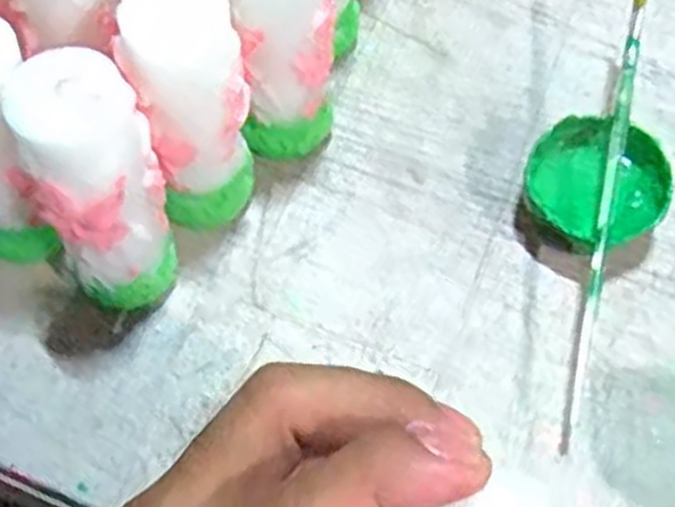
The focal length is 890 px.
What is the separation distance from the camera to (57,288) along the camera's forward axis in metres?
0.350

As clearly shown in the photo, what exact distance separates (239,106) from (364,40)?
0.121m

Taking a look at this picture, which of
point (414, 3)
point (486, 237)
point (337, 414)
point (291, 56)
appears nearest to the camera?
point (337, 414)

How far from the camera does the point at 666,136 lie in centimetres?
39.2

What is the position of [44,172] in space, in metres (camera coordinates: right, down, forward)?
(-0.090, -0.025, 0.270)

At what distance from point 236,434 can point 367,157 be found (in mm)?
198

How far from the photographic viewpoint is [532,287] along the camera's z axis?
356 mm

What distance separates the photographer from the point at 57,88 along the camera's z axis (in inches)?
10.28

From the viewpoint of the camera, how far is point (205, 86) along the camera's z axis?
0.300m

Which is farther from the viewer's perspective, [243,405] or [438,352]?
[438,352]

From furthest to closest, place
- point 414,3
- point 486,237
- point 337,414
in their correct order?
point 414,3, point 486,237, point 337,414

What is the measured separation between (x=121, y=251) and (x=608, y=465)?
0.617 ft

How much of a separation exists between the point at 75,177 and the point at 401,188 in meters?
0.152

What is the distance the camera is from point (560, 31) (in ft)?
1.390

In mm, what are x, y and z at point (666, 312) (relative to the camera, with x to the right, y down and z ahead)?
(127, 23, 353)

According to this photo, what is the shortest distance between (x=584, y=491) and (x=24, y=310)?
220mm

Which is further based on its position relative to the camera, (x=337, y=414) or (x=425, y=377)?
(x=425, y=377)

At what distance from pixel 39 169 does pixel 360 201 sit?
0.480ft

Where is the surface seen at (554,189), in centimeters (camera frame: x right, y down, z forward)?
(8.6, -2.6, 36.0)

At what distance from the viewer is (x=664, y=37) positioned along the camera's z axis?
42.2cm

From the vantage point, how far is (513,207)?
37.3cm

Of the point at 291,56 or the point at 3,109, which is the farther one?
the point at 291,56

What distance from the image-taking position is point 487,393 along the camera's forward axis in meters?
0.334
